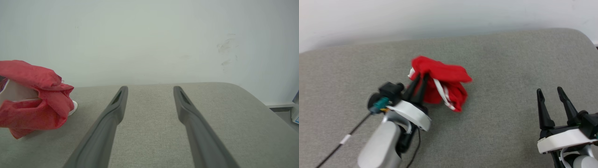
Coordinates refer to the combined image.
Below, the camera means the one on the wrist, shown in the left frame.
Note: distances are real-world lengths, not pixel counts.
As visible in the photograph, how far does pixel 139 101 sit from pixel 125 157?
0.555 feet

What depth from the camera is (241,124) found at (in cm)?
27.3

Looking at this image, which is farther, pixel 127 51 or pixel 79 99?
pixel 127 51

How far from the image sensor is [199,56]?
591mm

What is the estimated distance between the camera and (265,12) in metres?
0.482

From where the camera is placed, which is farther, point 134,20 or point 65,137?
point 134,20

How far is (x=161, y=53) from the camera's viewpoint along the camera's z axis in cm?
59.4

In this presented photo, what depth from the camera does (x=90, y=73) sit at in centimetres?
67.0

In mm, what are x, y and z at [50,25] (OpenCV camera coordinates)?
(-504, -294, 559)

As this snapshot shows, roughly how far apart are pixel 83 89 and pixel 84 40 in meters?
0.269

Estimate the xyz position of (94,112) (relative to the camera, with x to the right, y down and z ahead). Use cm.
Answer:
(-16.5, 8.8, 34.0)

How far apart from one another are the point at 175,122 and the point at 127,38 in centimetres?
46.2

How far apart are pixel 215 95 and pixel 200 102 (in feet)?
0.242

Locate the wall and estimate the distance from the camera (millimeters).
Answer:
(149, 35), 558 millimeters

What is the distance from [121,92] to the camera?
99mm

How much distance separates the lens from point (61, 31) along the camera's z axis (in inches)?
22.45

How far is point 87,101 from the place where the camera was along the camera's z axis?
0.395m

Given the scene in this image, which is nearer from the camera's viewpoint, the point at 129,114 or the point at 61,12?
the point at 129,114
